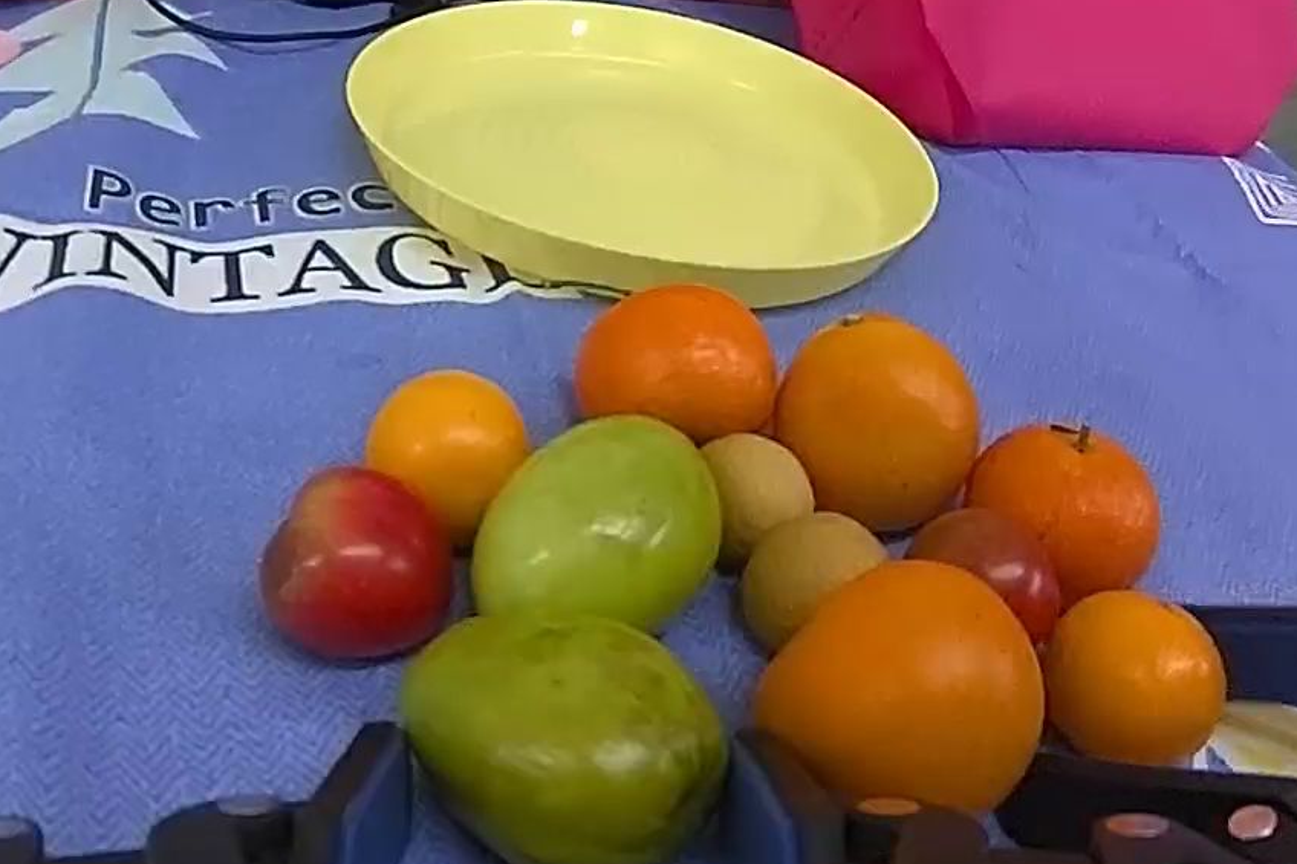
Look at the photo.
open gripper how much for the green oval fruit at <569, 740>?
1.6 inches
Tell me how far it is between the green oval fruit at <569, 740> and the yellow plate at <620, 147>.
10.1 inches
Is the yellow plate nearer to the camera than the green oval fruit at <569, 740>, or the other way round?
the green oval fruit
